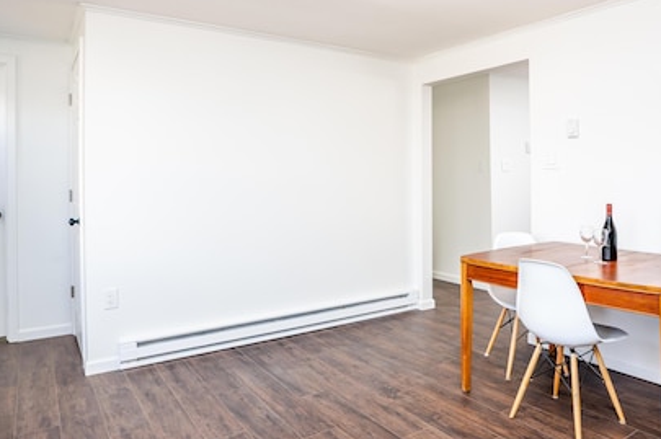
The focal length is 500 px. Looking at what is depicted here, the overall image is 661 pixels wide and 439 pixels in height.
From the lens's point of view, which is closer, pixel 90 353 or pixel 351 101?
pixel 90 353

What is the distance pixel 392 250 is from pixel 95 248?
2.33 m

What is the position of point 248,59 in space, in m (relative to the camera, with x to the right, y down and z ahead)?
(-0.59, -1.19, 3.79)

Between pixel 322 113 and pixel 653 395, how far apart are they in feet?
9.83

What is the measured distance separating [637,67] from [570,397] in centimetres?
192

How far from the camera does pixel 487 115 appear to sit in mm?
5200

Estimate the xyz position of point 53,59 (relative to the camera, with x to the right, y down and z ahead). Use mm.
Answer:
(-2139, -1264, 4201)

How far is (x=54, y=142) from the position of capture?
426 centimetres

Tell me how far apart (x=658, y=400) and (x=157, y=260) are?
123 inches

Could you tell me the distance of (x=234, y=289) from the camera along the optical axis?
384 cm

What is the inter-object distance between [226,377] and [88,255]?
45.0 inches

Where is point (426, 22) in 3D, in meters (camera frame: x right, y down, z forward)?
(0.67, -1.37, 3.35)

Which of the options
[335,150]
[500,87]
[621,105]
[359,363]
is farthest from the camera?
[500,87]

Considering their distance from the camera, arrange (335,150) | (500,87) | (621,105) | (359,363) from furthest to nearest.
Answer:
(500,87)
(335,150)
(359,363)
(621,105)

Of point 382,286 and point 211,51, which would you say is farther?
point 382,286

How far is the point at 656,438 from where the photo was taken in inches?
85.7

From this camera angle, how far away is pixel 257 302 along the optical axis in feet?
12.9

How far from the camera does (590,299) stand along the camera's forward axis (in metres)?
2.14

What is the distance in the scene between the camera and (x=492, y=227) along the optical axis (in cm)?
517

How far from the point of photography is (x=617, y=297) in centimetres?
202

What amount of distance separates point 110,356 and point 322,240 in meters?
1.65

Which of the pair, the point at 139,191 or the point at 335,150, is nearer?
the point at 139,191

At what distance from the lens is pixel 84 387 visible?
322 cm
